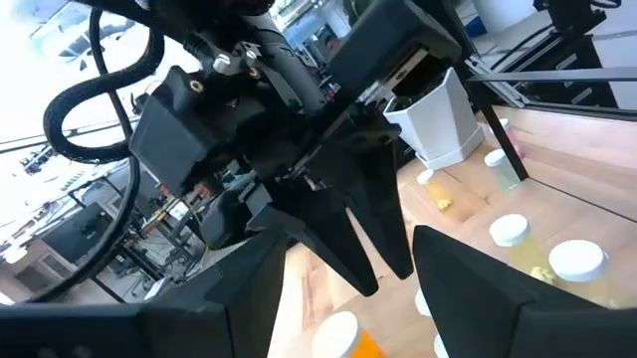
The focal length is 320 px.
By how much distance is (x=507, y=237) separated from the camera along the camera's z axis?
9.10 inches

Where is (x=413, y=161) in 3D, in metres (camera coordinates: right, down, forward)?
(0.198, -0.044, 0.692)

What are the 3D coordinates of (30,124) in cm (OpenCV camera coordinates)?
(-300.5, -59.2, 329.2)

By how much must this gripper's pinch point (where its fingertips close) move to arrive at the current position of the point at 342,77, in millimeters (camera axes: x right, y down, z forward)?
(-1, -65, 30)

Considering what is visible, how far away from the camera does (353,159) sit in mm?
163

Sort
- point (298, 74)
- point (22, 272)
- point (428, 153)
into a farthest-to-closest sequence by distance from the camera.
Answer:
point (22, 272), point (428, 153), point (298, 74)

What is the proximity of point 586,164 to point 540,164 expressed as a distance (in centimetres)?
5.6

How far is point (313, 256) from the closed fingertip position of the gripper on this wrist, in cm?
55.5

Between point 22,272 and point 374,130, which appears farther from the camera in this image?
point 22,272

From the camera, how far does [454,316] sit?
80 millimetres

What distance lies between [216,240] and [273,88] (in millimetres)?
107

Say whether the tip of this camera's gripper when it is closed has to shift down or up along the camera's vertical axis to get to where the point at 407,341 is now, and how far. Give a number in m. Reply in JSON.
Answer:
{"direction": "down", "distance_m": 0.126}

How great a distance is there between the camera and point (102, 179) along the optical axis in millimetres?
4267

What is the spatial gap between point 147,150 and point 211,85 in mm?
44

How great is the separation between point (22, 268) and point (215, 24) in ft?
17.128

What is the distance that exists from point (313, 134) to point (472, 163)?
454 mm

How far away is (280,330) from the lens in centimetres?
51.1

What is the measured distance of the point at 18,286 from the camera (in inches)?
150.08

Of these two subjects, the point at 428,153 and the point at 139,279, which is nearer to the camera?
the point at 428,153

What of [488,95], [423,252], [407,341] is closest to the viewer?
[423,252]

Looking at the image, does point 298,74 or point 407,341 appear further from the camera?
point 407,341

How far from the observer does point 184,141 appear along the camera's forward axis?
13.7 cm

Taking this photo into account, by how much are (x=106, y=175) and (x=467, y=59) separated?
4857 millimetres

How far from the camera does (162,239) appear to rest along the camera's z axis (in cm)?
423.4

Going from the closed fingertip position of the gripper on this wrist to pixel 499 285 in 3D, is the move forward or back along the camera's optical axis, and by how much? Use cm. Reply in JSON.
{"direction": "back", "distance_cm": 4.5}

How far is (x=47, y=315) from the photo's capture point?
0.114 ft

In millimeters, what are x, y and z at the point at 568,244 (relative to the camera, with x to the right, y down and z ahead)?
(151, 38, 195)
